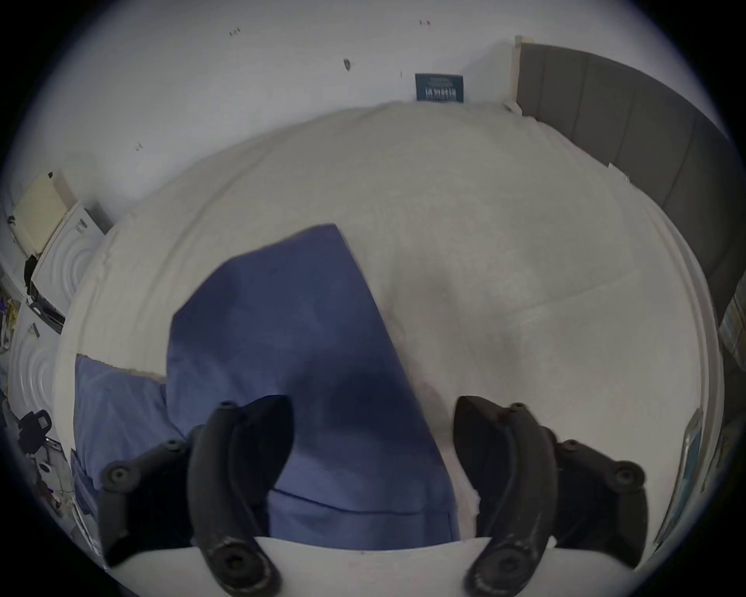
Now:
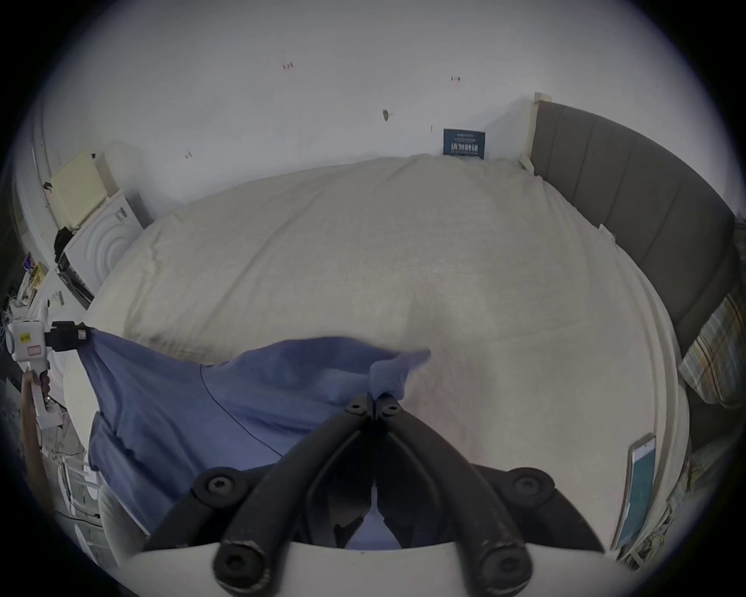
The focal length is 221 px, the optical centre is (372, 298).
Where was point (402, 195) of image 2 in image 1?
[370, 133]
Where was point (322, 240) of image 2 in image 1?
[265, 192]
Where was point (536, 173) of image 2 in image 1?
[526, 114]
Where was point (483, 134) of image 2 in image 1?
[460, 78]
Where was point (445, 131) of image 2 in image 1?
[417, 76]
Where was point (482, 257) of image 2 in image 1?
[491, 186]
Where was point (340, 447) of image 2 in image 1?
on the gripper
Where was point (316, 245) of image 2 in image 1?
[256, 199]
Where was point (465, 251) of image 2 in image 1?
[465, 179]
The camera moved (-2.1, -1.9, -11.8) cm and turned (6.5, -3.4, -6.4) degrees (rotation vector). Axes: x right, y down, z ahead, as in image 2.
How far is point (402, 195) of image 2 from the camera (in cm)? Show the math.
Match in image 1: (370, 133)
Lens distortion: too large to triangulate
Depth ≈ 48.7 cm
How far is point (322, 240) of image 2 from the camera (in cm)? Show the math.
Match in image 1: (265, 192)
Lens distortion: too large to triangulate
Depth ≈ 39.8 cm
